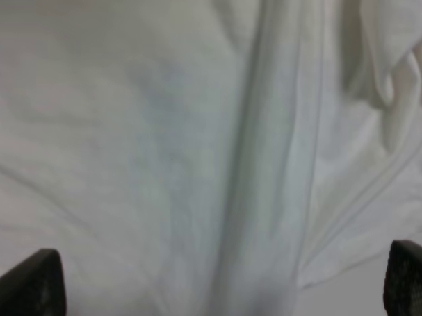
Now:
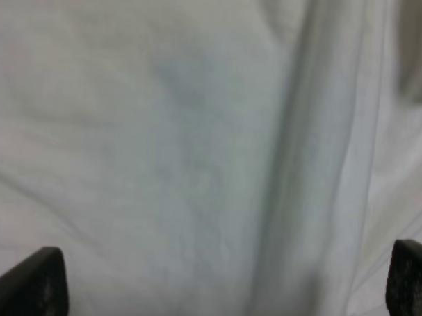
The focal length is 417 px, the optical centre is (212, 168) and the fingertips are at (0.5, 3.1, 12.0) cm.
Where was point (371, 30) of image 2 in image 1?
[310, 37]
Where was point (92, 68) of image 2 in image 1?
[81, 77]
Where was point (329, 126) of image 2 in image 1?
[277, 121]
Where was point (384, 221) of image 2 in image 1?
[329, 202]
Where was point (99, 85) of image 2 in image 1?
[88, 91]
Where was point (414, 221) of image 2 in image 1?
[356, 201]
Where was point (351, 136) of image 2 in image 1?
[297, 129]
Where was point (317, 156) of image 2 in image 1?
[267, 148]
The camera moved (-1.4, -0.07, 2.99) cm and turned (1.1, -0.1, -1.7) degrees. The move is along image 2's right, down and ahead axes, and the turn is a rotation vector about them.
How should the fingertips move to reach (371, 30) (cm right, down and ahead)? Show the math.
Same point in image 1: (310, 37)
Lens distortion: small
Corrected for the turn = (310, 37) rotated by (-1.1, 0.1, 1.7) degrees = (314, 49)
Shift in x = 314 − 371 = -57 px
Pixels from centre = 314 − 212 = 102 px
Depth = (focal length × move right − pixels from centre × move ahead) / shift = (417 × (-1.4) − 102 × 2.99) / (-57) = (-583.8 − 304.98) / (-57) = -888.78 / (-57) = 15.6 cm
Right of the camera ≈ 5.8 cm
Down from the camera ≈ -5.1 cm
From the fingertips = (right, down, depth) − fingertips = (5.8, -5.1, 15.6) − (0.5, 3.1, 12.0) = (5.3, -8.2, 3.6) cm
Is that point where the fingertips would close? no
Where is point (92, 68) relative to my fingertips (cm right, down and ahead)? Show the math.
Same point in image 1: (81, 77)
Lens distortion: small, but there's too little parallax to triangulate reliably
Depth by eye ≈ 16.4 cm
Right of the camera = (x − centre x) × depth / focal length = (92 − 212) × 16.4 / 417 = -4.7 cm
Down from the camera = (y − centre y) × depth / focal length = (68 − 168) × 16.4 / 417 = -3.9 cm
From the fingertips = (right, down, depth) − fingertips = (-4.7, -3.9, 16.4) − (0.5, 3.1, 12.0) = (-5.2, -7.0, 4.4) cm
Is that point where the fingertips would close? no
